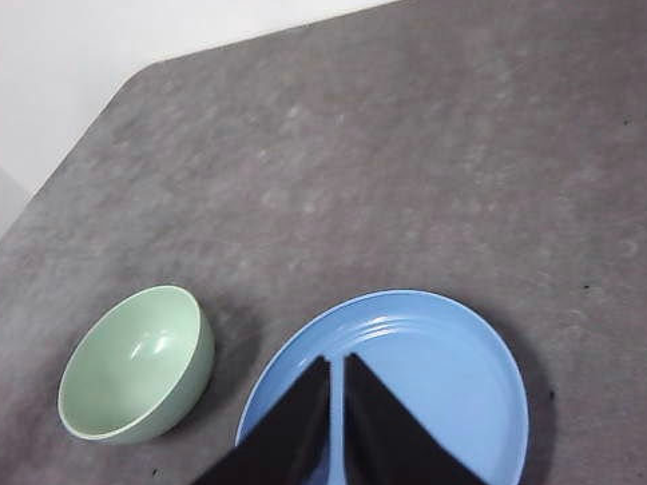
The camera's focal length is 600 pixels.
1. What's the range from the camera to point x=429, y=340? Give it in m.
0.42
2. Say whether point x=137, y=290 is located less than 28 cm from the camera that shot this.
no
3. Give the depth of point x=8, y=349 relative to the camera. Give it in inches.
27
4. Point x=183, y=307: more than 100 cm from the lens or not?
no
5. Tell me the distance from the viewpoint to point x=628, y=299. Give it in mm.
382
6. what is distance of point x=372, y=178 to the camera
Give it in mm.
573
